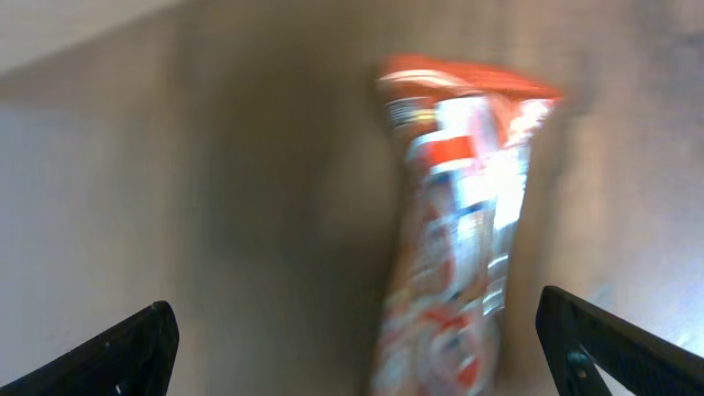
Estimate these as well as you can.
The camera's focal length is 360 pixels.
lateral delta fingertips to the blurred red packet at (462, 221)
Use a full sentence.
To be in line with the blurred red packet at (462, 221), the fingertips should slide 41mm right.

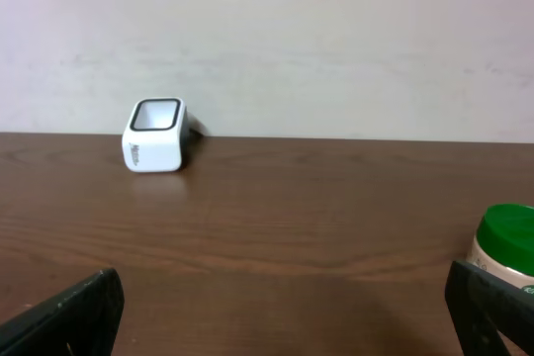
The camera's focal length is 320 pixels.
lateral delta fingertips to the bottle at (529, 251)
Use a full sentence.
To be in line with the bottle at (529, 251), the fingertips should slide 183mm right.

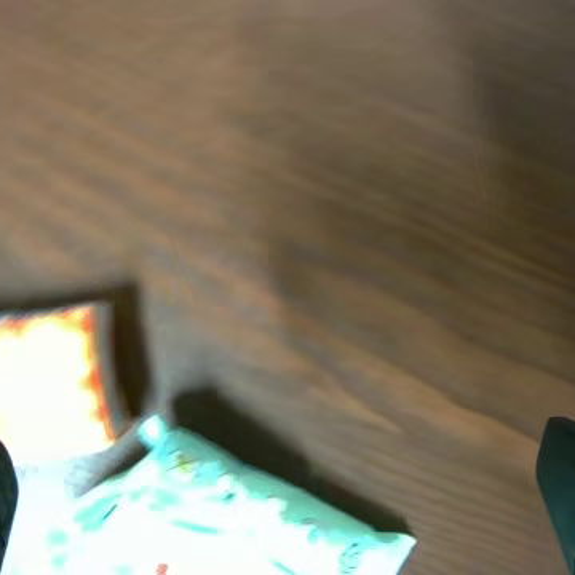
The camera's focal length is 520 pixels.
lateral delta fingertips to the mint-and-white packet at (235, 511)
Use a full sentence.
To be in line with the mint-and-white packet at (235, 511), the fingertips should slide 10mm left.

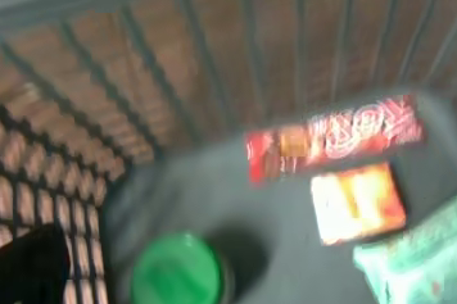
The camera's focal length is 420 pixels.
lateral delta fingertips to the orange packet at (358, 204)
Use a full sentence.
To be in line with the orange packet at (358, 204), the fingertips should slide 85mm right.

